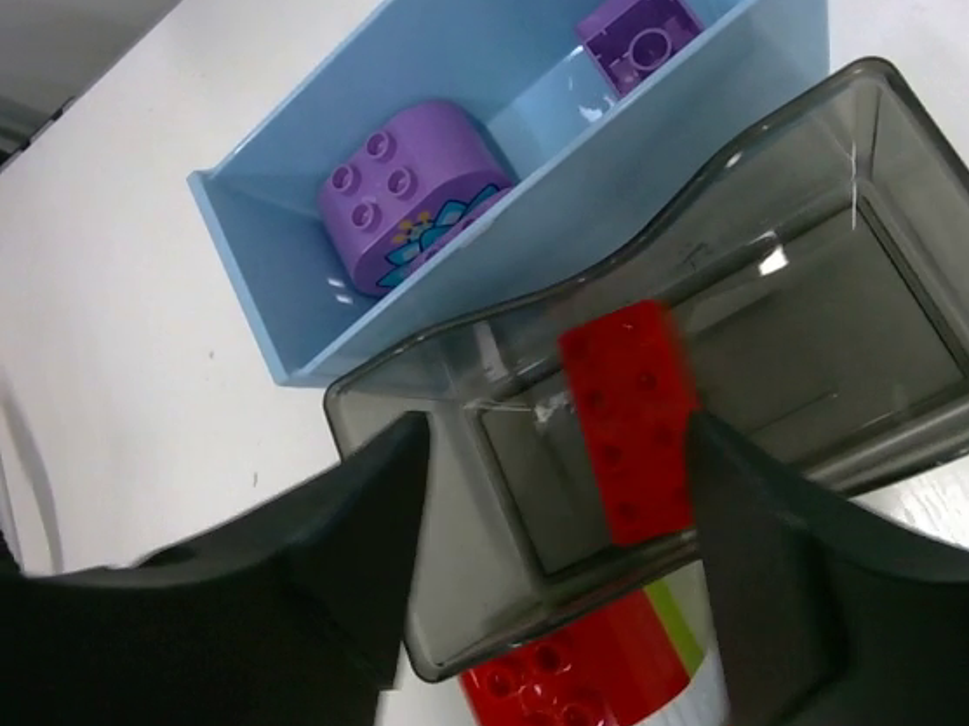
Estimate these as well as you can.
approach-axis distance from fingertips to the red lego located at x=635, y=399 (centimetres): 3.0
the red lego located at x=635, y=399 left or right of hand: right
